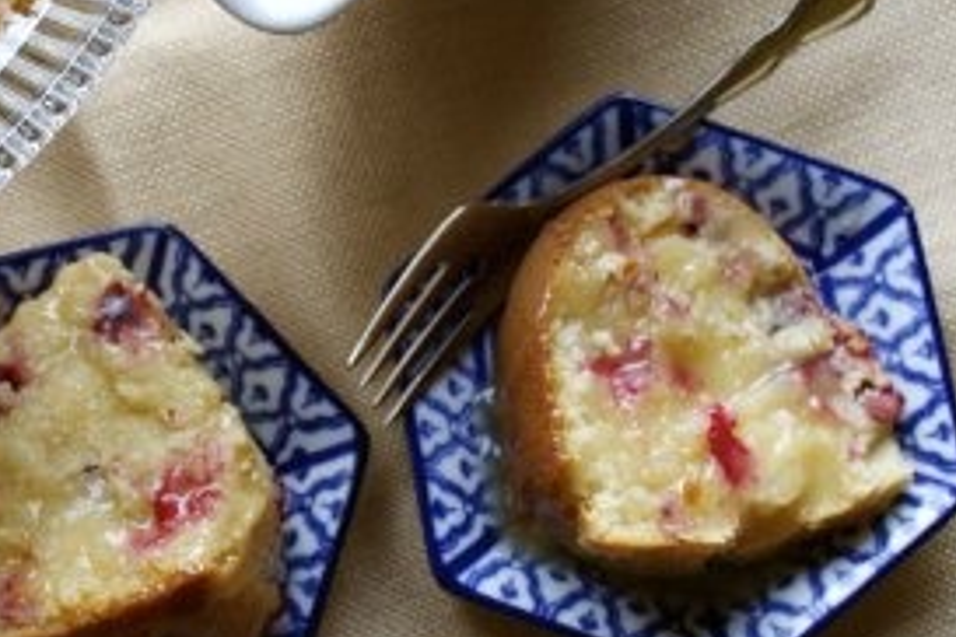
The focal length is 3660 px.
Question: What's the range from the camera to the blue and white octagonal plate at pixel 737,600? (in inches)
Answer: It's roughly 34.3 in from the lens.

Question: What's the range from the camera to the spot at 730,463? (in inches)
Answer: It's roughly 33.7 in from the lens.

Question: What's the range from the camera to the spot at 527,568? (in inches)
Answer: It's roughly 34.5 in from the lens.

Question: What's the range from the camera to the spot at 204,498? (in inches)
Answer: It's roughly 33.7 in from the lens.

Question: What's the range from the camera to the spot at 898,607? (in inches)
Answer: It's roughly 35.0 in from the lens.

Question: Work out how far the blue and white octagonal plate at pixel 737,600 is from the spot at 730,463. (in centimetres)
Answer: Best guess: 3.7 cm.

